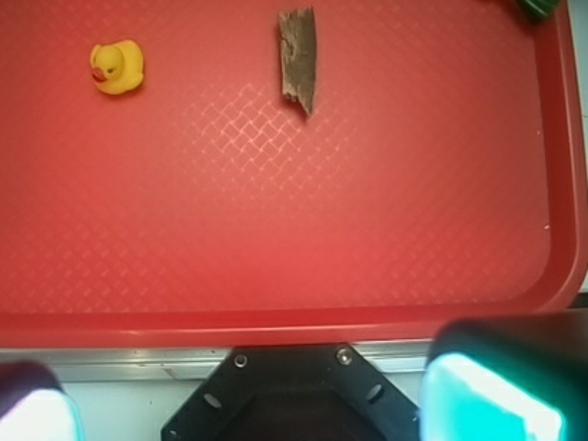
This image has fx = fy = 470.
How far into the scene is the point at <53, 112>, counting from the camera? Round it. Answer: Roughly 27 cm.
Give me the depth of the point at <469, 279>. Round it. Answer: Roughly 29 cm.
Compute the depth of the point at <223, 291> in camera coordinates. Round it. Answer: Roughly 27 cm.
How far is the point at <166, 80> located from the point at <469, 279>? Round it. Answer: Roughly 22 cm.
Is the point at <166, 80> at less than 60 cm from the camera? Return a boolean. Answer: True
